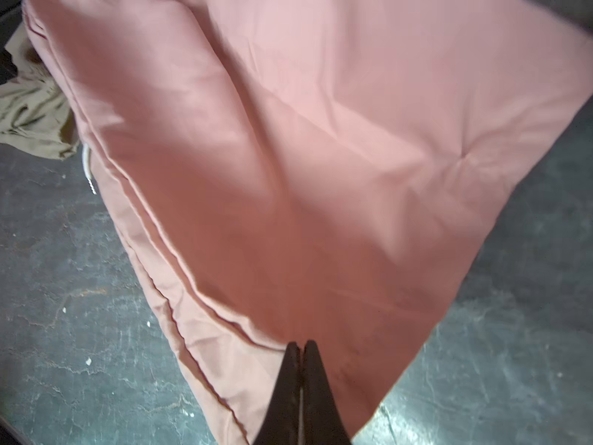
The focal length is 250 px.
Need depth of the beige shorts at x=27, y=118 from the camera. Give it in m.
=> about 0.383m
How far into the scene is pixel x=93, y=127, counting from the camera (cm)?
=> about 17.9cm
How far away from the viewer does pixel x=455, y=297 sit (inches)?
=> about 6.8in
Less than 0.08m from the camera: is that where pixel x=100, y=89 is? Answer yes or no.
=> no
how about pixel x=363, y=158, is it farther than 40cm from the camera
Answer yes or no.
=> no
